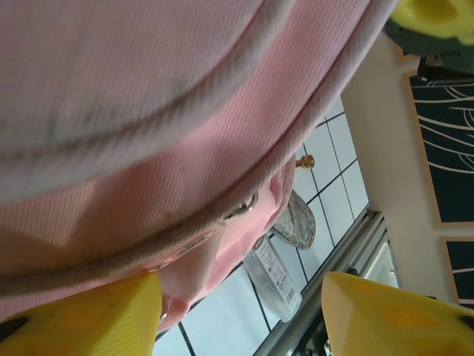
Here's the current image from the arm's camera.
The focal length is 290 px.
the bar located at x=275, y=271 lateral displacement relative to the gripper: Right by 1.8 inches
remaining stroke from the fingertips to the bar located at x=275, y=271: 7.6 inches
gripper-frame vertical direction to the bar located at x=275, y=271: Down
